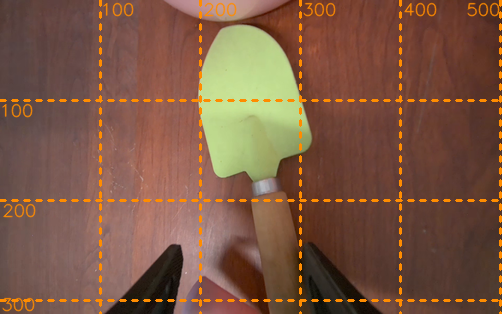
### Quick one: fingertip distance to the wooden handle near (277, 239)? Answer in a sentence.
The gap between the jaw tips and the wooden handle near (277, 239) is about 2.0 centimeters.

